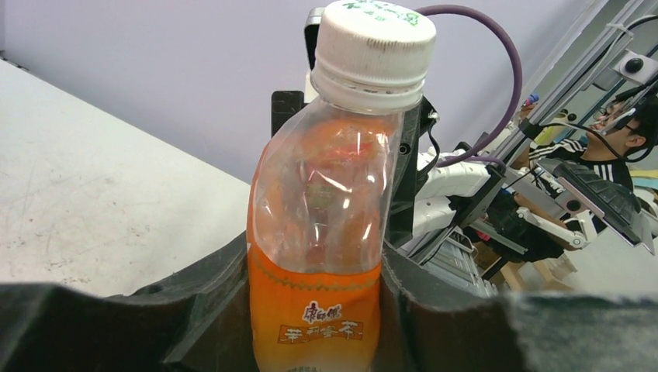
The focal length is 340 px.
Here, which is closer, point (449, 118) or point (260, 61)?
point (260, 61)

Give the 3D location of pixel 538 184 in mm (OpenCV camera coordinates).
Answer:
(445, -11, 699)

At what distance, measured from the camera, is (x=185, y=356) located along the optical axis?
52 millimetres

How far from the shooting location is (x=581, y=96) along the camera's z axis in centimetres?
61.6

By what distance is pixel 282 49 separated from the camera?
67.0cm

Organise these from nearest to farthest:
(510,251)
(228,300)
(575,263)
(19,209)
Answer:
(228,300)
(19,209)
(510,251)
(575,263)

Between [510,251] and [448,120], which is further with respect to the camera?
[510,251]

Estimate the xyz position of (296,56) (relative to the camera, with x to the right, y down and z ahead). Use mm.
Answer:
(-63, -269, 674)

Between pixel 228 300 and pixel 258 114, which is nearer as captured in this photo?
pixel 228 300

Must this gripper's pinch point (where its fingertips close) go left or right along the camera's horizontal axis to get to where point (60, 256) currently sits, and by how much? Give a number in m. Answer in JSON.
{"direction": "left", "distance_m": 0.347}

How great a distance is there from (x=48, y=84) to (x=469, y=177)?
0.838 metres

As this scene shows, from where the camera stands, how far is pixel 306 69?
684 mm

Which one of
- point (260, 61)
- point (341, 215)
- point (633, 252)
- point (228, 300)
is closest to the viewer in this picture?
point (228, 300)

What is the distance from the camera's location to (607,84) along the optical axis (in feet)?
1.913

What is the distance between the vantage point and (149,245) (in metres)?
0.517

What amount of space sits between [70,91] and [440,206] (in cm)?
82.6

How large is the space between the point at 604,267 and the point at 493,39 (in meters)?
2.118

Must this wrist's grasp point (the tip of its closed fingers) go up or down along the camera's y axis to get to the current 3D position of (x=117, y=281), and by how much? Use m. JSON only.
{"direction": "down", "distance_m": 0.107}

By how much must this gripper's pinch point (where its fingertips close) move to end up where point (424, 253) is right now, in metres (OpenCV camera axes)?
(0.232, 0.130, 0.636)

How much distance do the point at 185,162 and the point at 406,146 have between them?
0.606 m

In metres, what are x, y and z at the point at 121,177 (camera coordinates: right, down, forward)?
(-0.368, -0.024, 0.595)

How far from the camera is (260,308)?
0.295 feet

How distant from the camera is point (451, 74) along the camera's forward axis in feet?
2.308

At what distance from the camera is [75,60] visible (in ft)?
2.351

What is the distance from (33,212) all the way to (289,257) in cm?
54.7

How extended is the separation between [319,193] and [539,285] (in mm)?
2675

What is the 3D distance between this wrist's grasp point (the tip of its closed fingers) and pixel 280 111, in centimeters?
11.8
